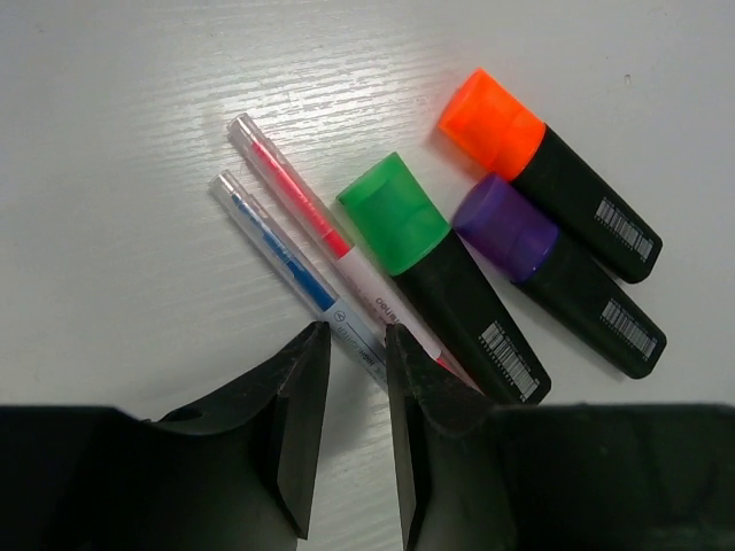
Operator: how much do we shift the wrist sideways to center the fingers on the purple-capped marker at <496, 220>
In cm, please.
Robot: Right 4.9 cm
Operator: What forward distance along the approach axis separates the fingertips from the orange-capped marker at <486, 121>, in cm?
Robot: 5.6 cm
Operator: Tell the distance of the fingers tips to the slim blue pen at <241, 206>. In cm, please.
Robot: 5.4 cm
Operator: does the gripper's pointing line pass within 3.6 cm of the orange-capped marker at <486, 121>
Write 1 for yes and 0 for no.
Robot: 0
